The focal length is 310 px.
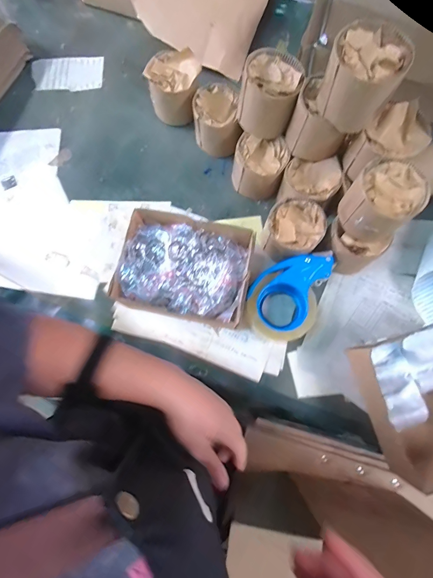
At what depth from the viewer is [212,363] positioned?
51.0 cm

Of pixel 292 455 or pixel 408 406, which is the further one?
pixel 292 455

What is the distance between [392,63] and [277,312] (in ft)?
1.204

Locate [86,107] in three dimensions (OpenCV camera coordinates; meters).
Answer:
(-0.264, -0.370, 0.629)

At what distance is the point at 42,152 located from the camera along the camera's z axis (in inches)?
24.10

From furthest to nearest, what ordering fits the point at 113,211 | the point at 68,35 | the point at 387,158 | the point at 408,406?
the point at 68,35 → the point at 113,211 → the point at 408,406 → the point at 387,158

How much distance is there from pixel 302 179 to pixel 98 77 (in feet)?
1.594

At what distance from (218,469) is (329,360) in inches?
10.38

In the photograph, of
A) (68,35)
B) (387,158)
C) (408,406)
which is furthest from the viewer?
(68,35)

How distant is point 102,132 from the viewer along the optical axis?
1.997ft

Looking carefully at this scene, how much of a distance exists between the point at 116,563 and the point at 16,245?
561 millimetres

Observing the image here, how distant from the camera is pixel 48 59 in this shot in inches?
25.76

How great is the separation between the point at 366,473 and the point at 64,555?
636 mm

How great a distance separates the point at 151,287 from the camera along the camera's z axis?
0.468 m

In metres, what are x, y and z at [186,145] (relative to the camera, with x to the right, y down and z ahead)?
(-0.059, -0.282, 0.609)

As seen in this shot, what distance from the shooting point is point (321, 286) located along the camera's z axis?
0.543 m

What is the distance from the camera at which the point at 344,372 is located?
1.665 ft

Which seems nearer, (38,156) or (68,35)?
(38,156)

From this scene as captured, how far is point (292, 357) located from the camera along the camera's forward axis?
0.515 metres

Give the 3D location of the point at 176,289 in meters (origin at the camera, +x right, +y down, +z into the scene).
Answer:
(-0.060, 0.001, 0.471)

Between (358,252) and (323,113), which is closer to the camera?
(323,113)

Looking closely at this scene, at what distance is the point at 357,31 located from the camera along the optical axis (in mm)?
368

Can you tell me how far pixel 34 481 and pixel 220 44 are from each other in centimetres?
76.5
